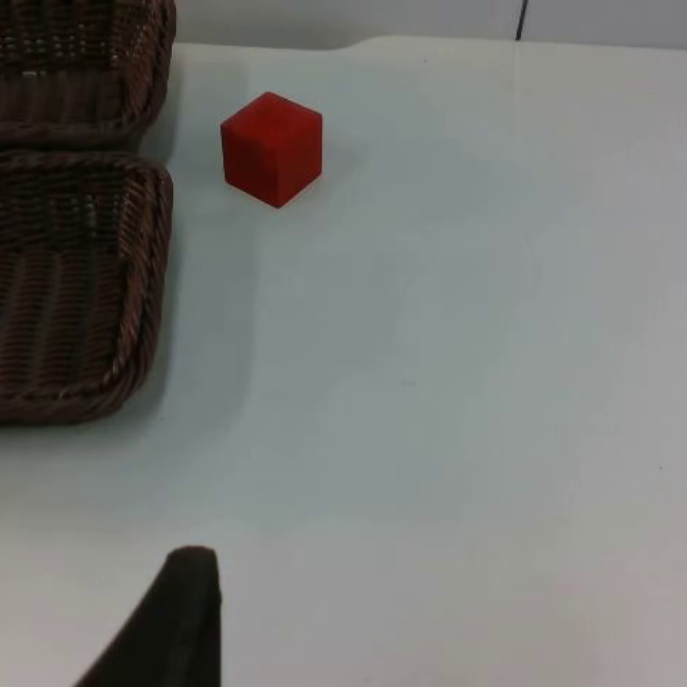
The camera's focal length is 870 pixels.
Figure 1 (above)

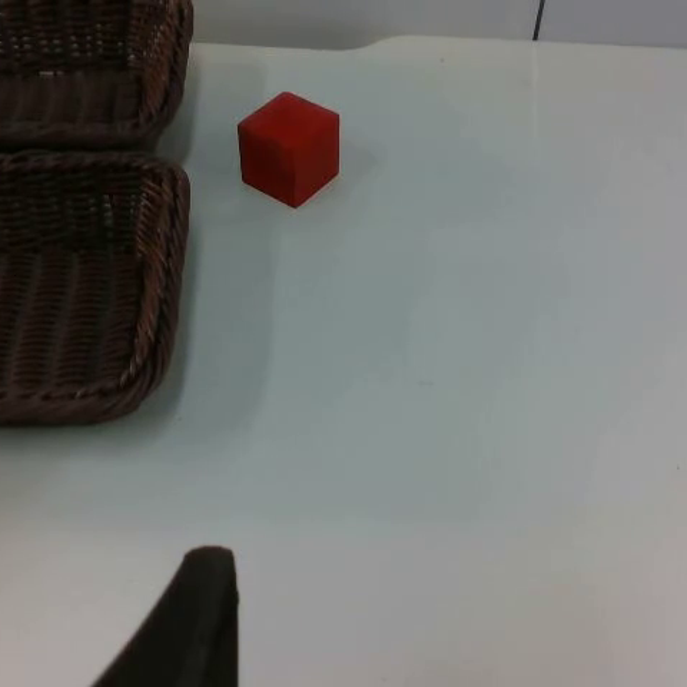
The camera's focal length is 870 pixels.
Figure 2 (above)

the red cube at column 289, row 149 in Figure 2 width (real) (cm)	7
